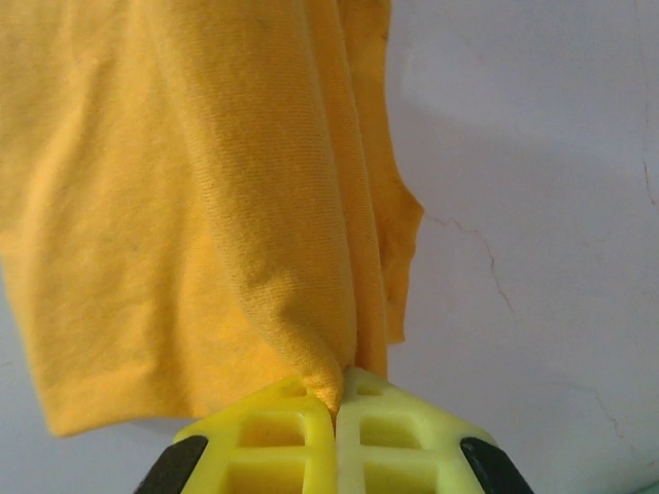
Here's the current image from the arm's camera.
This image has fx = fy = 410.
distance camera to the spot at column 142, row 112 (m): 0.182
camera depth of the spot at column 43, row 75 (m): 0.185
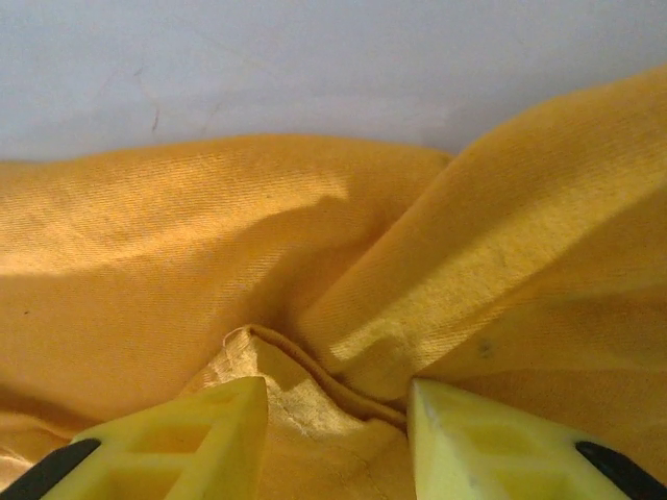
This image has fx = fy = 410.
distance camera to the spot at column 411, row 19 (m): 0.082
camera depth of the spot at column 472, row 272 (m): 0.073
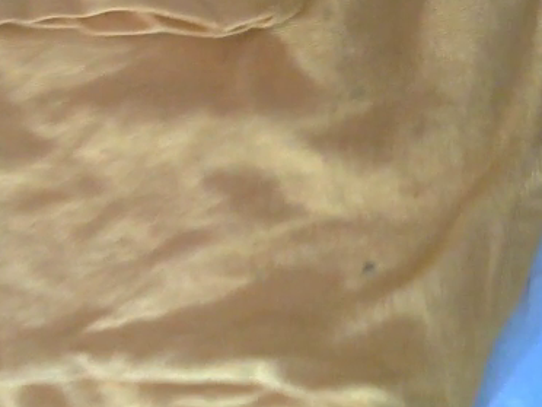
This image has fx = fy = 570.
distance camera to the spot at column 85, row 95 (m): 0.163
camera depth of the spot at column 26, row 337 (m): 0.190
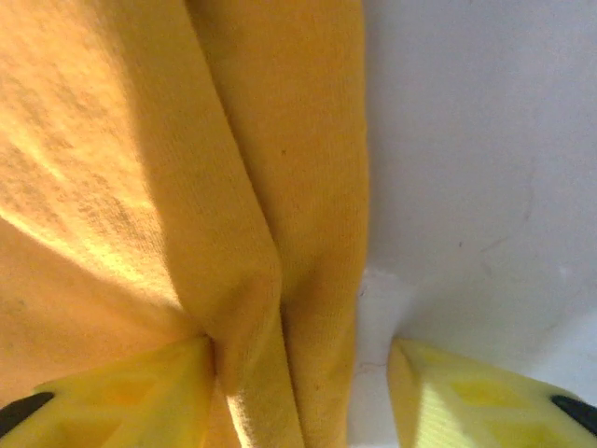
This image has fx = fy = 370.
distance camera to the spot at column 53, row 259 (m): 0.094
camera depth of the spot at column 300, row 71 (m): 0.069
